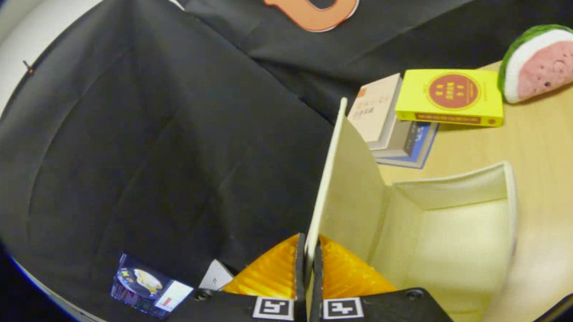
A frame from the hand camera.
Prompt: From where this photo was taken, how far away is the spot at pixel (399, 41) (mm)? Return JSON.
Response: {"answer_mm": 621}

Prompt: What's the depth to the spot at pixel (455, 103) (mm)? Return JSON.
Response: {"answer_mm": 427}

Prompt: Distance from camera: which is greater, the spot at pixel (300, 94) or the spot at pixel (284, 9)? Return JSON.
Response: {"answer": "spot at pixel (300, 94)"}

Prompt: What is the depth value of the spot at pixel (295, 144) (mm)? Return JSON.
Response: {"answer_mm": 1033}

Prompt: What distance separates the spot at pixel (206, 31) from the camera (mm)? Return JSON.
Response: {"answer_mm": 810}

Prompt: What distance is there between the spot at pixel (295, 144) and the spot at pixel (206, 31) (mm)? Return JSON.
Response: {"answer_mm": 704}

